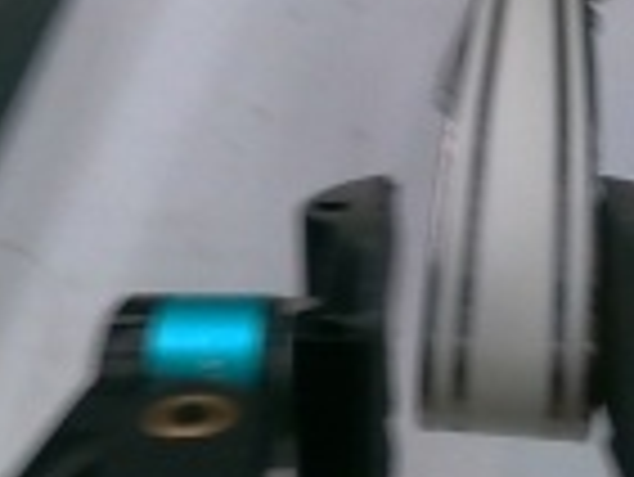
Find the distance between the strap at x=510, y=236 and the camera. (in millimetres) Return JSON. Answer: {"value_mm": 91}
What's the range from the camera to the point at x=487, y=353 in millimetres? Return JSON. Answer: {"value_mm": 89}
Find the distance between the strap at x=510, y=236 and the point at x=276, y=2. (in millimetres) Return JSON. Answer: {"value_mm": 255}
